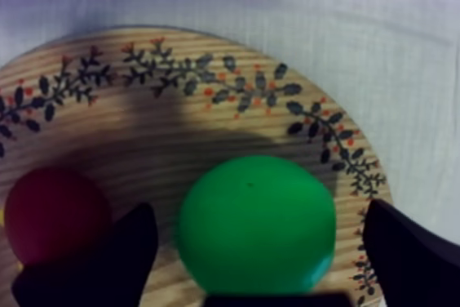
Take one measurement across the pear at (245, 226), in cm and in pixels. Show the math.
Real span ≈ 6.2 cm
Edges: (176, 226), (335, 226)
Span in pixels = 335 - 176 = 159 px
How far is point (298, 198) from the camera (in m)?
0.114
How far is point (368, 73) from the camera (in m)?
0.174
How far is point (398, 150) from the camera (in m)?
0.197
